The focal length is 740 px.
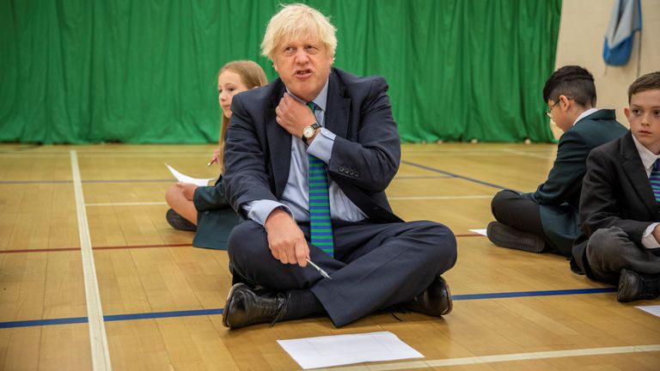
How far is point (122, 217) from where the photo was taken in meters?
3.71

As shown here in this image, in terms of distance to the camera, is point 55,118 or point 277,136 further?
point 55,118

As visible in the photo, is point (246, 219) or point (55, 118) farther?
point (55, 118)

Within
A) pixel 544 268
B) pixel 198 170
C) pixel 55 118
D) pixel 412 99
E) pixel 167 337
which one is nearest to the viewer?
pixel 167 337

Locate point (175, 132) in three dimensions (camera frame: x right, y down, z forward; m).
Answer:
(-1.58, -0.54, 7.54)

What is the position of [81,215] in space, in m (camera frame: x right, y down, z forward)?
(-1.26, 0.15, 3.75)

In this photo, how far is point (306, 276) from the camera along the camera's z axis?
2.11 m

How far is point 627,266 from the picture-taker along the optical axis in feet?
8.04

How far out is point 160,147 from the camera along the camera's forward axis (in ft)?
23.6

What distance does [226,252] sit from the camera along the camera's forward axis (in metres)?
3.07

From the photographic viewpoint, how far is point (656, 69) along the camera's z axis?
700 cm

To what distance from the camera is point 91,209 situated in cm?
391

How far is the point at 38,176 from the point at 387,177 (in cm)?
351

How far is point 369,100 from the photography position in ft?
7.56

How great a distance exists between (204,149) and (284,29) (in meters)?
5.12

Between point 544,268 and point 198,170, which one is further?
point 198,170

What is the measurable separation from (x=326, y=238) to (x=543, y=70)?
720 centimetres

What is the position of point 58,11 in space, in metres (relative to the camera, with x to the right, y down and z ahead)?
(-2.57, -1.65, 6.98)

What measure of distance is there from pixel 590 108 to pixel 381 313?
146 cm

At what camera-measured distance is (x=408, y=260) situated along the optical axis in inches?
83.3

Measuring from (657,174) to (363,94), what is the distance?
106cm

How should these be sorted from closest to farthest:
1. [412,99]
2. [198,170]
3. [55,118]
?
[198,170] < [55,118] < [412,99]

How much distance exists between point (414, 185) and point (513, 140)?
13.2 ft
